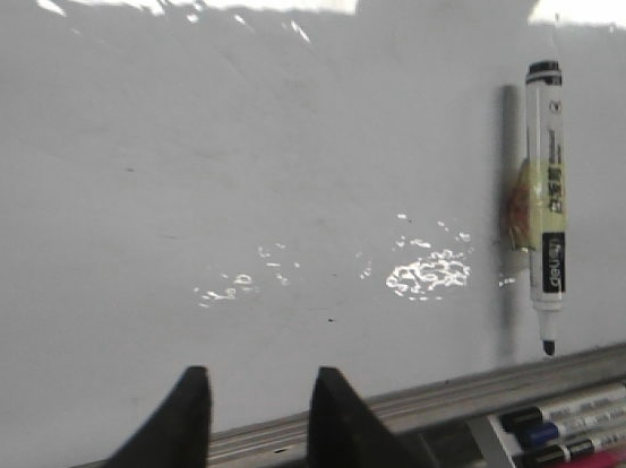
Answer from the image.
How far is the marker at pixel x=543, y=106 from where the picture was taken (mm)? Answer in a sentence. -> Looking through the camera, the marker at pixel x=543, y=106 is about 263 millimeters away.
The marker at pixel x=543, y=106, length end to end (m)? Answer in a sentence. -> Tip to tip, the marker at pixel x=543, y=106 measures about 0.139 meters.
